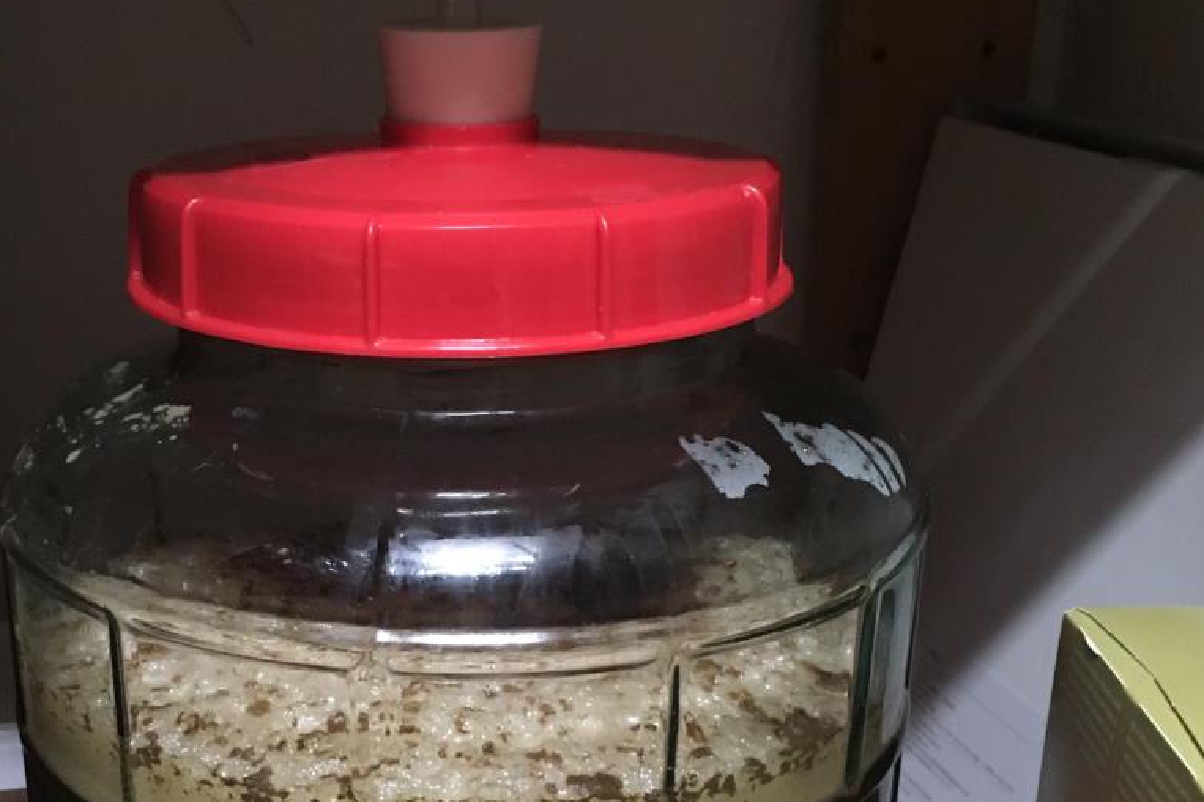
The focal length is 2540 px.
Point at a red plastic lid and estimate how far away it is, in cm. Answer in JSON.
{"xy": [456, 243], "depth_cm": 62.1}
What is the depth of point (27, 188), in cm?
96.8
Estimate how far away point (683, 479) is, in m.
0.702
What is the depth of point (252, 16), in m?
0.951
